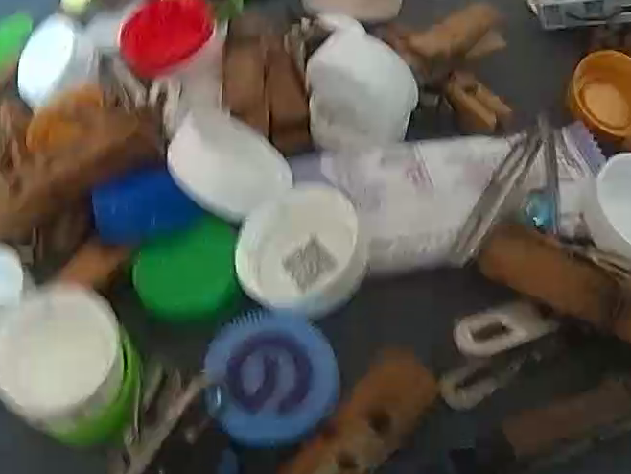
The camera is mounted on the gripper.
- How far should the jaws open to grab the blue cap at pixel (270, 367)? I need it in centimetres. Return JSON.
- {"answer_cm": 2.7}
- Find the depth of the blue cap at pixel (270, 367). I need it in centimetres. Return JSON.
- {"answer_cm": 12.8}
